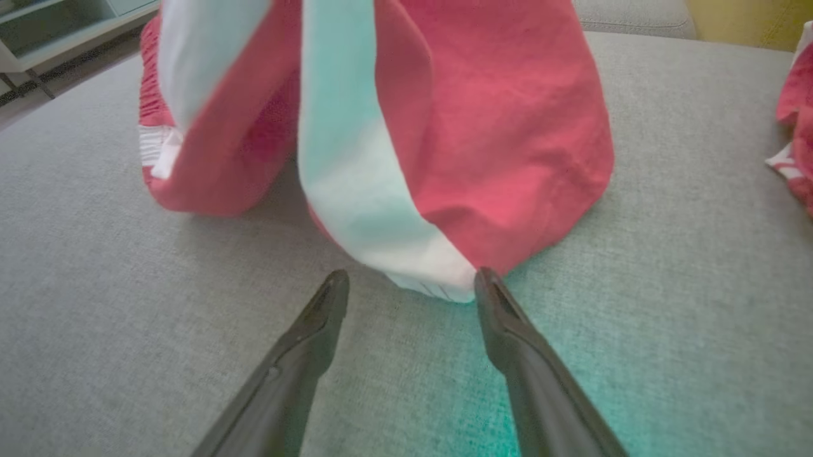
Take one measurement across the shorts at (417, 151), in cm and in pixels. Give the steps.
Real size ≈ 20.6 cm
Edges: (140, 151), (613, 151)
Size in pixels = 613 − 140 = 473 px
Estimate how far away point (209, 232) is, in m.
0.160
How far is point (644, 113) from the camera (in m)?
0.172
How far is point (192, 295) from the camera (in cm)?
14.2
